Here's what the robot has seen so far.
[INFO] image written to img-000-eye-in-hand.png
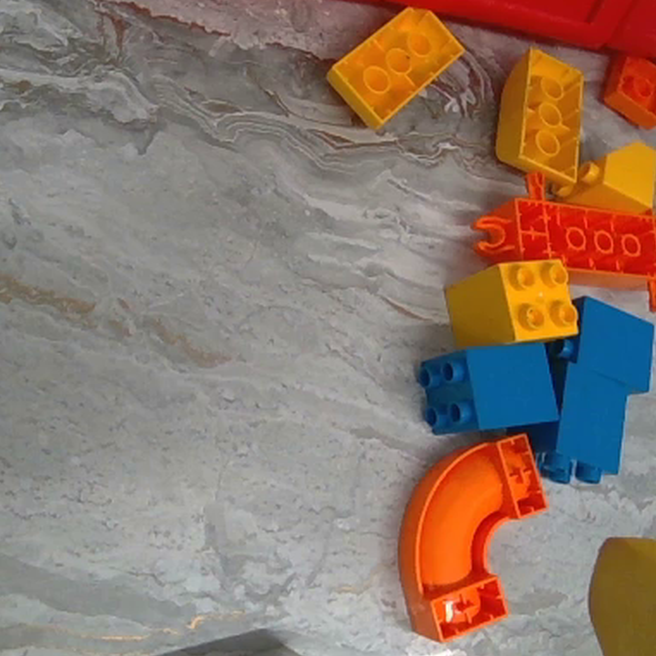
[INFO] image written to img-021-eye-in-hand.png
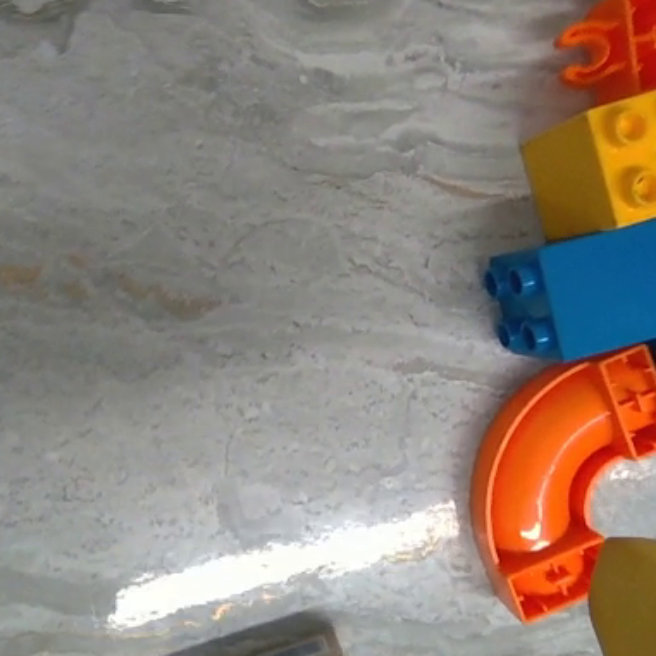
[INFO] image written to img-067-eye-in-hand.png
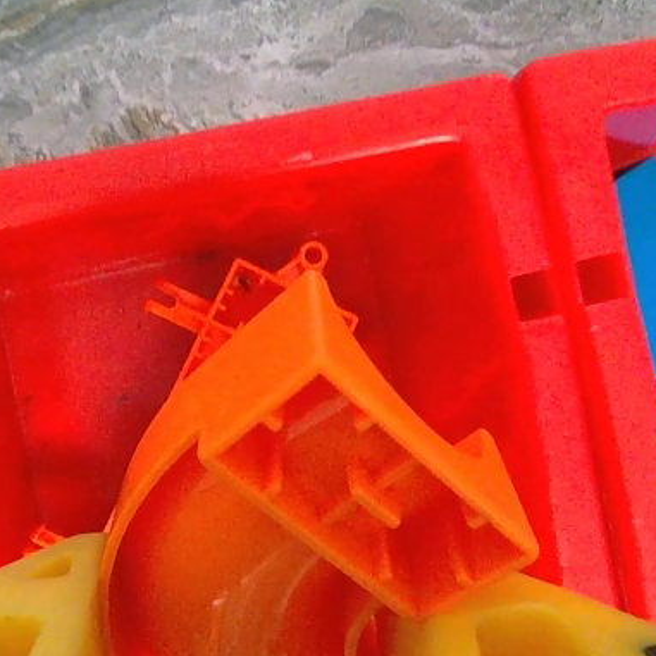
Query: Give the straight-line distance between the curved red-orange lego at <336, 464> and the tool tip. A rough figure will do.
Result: 3 cm
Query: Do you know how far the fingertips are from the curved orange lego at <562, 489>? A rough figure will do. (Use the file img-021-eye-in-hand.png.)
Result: 15 cm
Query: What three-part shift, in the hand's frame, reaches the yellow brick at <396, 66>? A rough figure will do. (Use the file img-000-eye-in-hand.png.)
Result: right: 6 cm / up: 5 cm / forward: 25 cm
